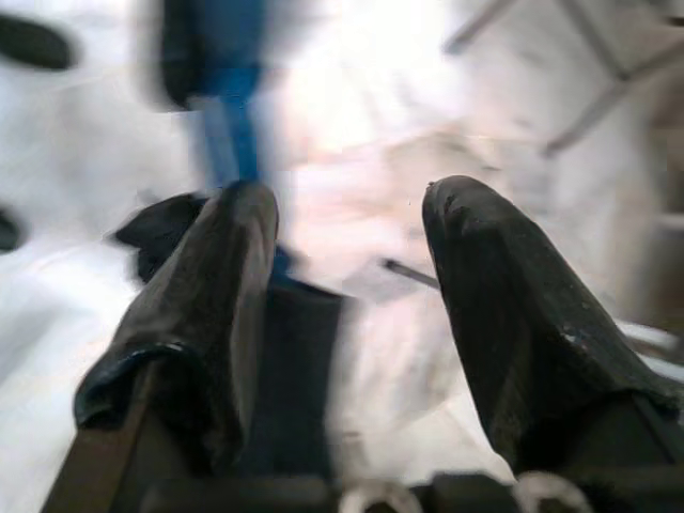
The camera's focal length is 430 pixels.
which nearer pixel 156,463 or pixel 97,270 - Pixel 156,463
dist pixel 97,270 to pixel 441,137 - 74.7 cm
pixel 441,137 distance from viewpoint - 98.3 cm
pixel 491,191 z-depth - 9.3 cm
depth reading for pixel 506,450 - 6.9 cm
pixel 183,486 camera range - 5.3 cm
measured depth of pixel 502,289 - 6.3 cm
